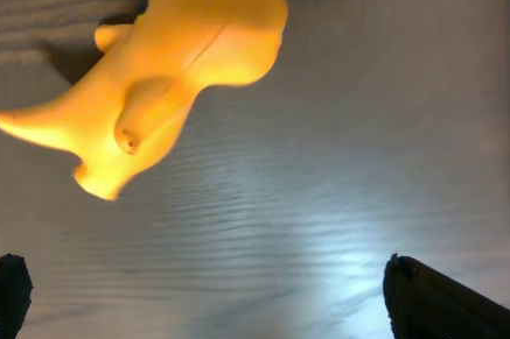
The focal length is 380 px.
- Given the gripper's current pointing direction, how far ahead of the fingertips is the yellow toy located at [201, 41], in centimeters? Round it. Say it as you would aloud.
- ten centimetres
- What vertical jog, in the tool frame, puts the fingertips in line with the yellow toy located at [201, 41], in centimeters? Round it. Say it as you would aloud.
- four centimetres up
